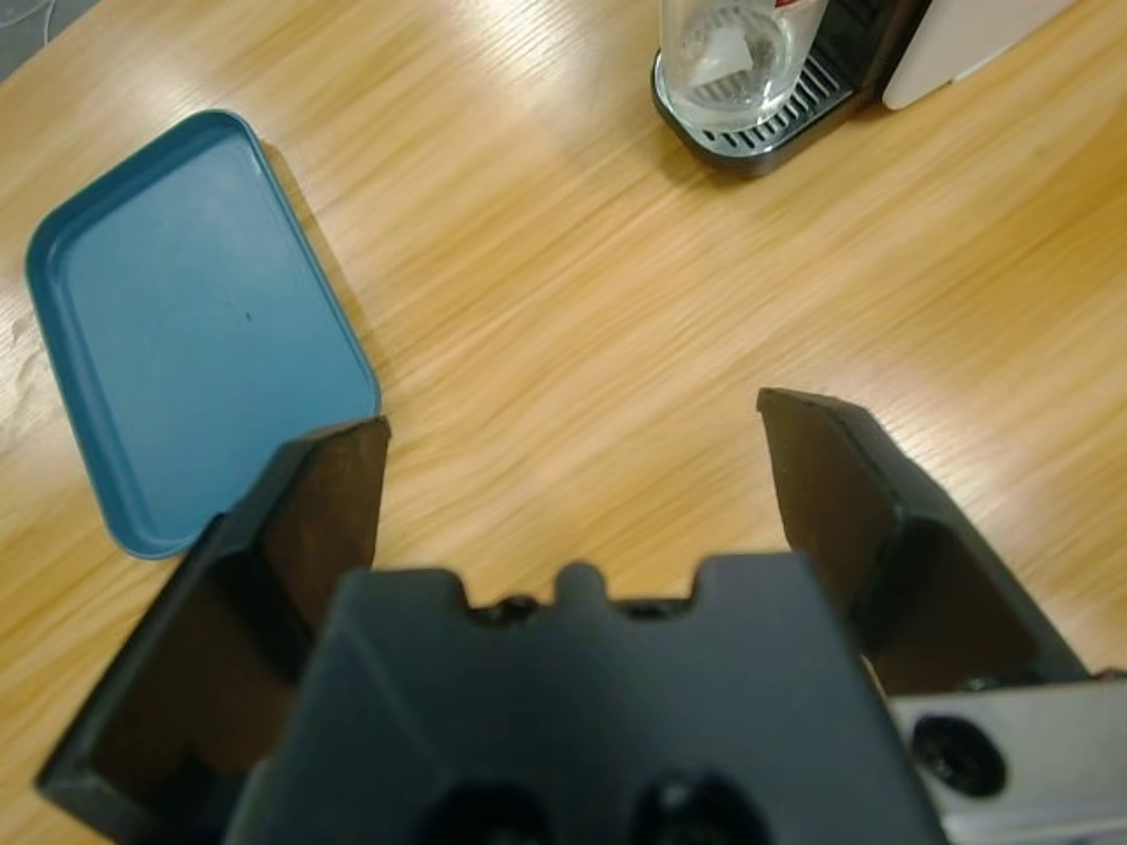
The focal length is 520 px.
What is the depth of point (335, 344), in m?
0.290
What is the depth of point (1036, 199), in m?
0.252
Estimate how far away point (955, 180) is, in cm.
25.9
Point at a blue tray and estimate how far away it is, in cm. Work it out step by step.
Position in the image: (201, 342)
Endpoints: (64, 393), (320, 267)
Size in pixels = √((320 − 64)² + (393 − 267)²) = 285 px
Actual size ≈ 17.2 cm
Distance from the camera = focal length × actual size ÷ size in pixels = 520 × 17.2 ÷ 285 = 31.4 cm
